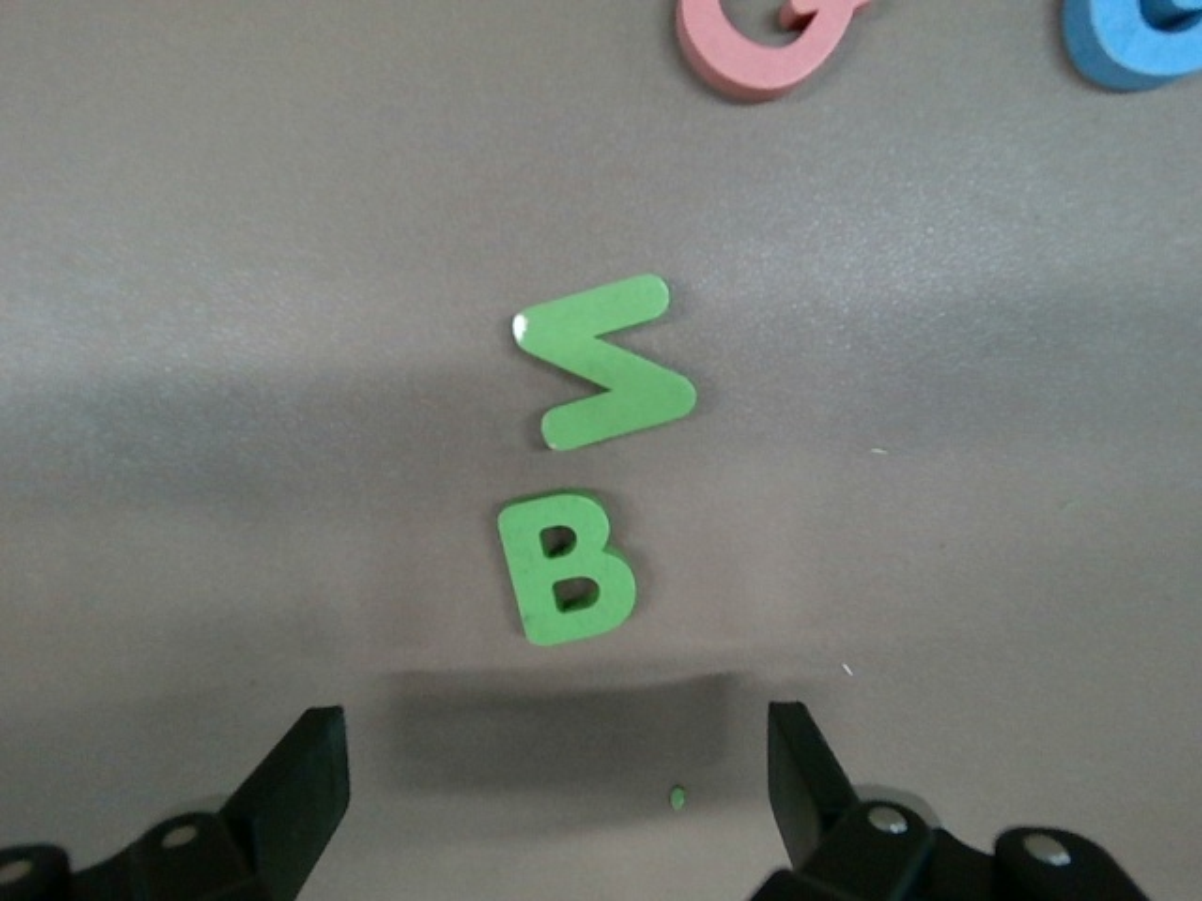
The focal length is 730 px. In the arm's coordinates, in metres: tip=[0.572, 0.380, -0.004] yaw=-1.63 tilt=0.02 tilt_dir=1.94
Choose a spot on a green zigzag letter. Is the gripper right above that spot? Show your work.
Green zigzag letter: pixel (607, 359)
Spot straight below the gripper: (557, 717)
Gap right in the picture ~ 0.013 m
Gap up in the picture ~ 0.080 m
Picture right, in the arm's axes = (cos(yaw), sin(yaw)) = (cos(-1.63), sin(-1.63)) = (-0.059, -0.998)
Picture up, in the arm's axes = (-sin(yaw), cos(yaw)) = (0.998, -0.059)
Move = gap right * picture right + gap up * picture up = 0.013 * (-0.059, -0.998) + 0.080 * (0.998, -0.059) = (0.079, -0.018) m
Goal = tip + move = (0.572, 0.380) + (0.079, -0.018) = (0.651, 0.362) m
Distance to move = sqrt(0.079**2 + (-0.018)**2) = 0.081 m
Lined up (within 0.02 m)? 0.081 >= 0.02, so no
